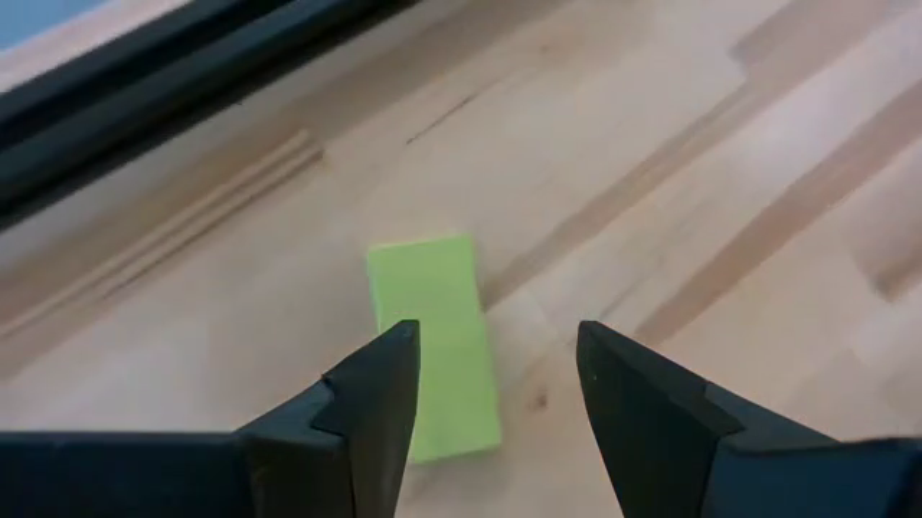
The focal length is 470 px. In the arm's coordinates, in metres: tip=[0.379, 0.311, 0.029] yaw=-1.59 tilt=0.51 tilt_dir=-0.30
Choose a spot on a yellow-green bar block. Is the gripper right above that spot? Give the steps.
Yellow-green bar block: at (431, 346)
Spot straight below the gripper: (485, 341)
Offset right in the picture: about -0.016 m
Offset up in the picture: about -0.001 m
Picture right, in the arm's axes = (cos(yaw), sin(yaw)) = (cos(-1.59), sin(-1.59)) = (-0.019, -1.000)
Picture up, in the arm's axes = (-sin(yaw), cos(yaw)) = (1.000, -0.019)
Move = offset right * picture right + offset up * picture up = -0.016 * (-0.019, -1.000) + (-0.001) * (1.000, -0.019) = (-0.001, 0.016) m
New position = tip + move = (0.379, 0.311) + (-0.001, 0.016) = (0.378, 0.327) m
Length of the move = sqrt((-0.001)^2 + 0.016^2) = 0.016 m
Lined up (within 0.02 m)? 0.016 < 0.02, so yes
